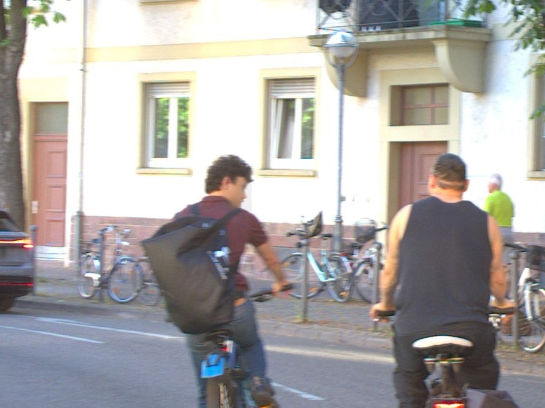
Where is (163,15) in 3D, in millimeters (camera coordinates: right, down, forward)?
(-1951, -3356, 34714)

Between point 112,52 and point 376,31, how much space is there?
7.47m

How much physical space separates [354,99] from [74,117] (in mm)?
8428

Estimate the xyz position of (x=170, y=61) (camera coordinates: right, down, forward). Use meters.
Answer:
(-1.81, -2.52, 34.56)

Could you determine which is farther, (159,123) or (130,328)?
(159,123)

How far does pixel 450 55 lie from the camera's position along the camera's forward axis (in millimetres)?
29731

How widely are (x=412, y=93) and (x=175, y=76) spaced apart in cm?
559

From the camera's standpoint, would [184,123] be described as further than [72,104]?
No

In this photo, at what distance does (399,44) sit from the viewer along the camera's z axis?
30.3m

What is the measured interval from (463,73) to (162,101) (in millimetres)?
7922

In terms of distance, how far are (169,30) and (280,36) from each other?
8.83 ft

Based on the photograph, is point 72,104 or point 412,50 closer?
point 412,50

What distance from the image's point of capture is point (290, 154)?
108ft

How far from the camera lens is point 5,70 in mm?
31725

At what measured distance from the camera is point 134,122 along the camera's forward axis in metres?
35.1

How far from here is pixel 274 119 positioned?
108ft

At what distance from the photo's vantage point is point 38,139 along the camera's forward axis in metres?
37.3

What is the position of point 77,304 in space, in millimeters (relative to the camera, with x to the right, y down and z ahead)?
(-2778, 1425, 27678)

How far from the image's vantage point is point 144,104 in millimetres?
34945

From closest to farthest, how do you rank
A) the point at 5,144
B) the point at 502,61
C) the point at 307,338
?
the point at 307,338 < the point at 502,61 < the point at 5,144

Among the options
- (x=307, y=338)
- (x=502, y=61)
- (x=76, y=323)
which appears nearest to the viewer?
(x=307, y=338)

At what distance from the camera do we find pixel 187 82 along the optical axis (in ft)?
113

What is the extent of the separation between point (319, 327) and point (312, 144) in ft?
31.6
